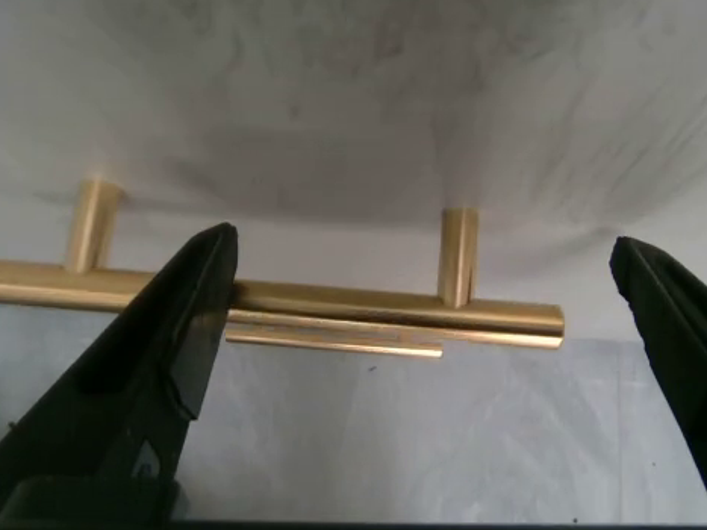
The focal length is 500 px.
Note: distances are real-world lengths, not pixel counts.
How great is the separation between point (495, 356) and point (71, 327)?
0.466 meters

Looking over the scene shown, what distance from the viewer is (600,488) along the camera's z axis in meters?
0.512

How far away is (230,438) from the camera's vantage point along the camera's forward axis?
0.531 metres

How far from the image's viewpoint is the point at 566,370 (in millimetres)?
537

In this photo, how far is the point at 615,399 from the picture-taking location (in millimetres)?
530

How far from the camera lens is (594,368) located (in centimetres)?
53.6

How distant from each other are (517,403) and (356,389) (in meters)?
0.176

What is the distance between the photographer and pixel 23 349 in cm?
56.5

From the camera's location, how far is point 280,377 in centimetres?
54.5

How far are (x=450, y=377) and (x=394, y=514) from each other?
0.490ft

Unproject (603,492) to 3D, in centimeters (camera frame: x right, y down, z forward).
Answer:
(26.7, 24.4, 51.1)

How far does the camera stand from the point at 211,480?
52.2 cm

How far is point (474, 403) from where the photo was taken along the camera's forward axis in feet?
1.748

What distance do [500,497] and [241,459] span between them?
27.2 cm

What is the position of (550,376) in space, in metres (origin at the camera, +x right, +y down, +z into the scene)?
(0.219, 0.124, 0.536)

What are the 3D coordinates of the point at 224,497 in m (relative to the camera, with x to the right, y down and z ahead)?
(-0.129, 0.237, 0.518)

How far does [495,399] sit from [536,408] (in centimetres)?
4.6

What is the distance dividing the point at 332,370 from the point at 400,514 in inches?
6.36
